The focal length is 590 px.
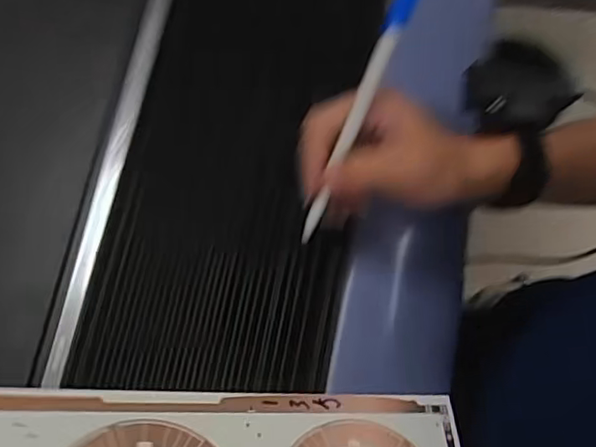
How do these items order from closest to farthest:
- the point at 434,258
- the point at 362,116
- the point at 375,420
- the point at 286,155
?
the point at 375,420, the point at 362,116, the point at 434,258, the point at 286,155

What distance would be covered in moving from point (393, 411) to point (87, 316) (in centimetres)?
22.6

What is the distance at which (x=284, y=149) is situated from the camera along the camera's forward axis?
1.498ft

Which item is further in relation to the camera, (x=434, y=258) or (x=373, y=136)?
(x=434, y=258)

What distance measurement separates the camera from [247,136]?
45.9 centimetres

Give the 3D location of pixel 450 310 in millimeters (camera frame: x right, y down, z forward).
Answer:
(110, 63, 425)

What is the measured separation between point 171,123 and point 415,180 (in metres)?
0.197

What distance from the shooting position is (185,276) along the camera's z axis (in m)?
0.427

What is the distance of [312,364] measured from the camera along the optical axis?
410 mm

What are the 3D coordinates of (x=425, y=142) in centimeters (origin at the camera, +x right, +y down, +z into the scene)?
(7.7, -4.8, 36.5)

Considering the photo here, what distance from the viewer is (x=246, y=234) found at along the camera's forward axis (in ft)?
1.438

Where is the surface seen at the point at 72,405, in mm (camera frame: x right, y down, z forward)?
(-107, 86, 272)

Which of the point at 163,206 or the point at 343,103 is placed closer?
the point at 343,103

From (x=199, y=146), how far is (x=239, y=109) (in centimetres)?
4.2

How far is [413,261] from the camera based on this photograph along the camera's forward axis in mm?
408

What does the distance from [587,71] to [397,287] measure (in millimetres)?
1243

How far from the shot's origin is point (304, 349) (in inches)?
16.24

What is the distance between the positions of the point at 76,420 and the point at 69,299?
6.46 inches

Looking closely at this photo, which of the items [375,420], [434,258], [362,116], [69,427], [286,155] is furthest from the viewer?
[286,155]

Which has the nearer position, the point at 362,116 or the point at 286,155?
the point at 362,116

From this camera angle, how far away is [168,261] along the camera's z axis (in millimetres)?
429

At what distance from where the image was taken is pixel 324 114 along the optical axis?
364 millimetres

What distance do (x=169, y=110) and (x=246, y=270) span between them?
135 millimetres
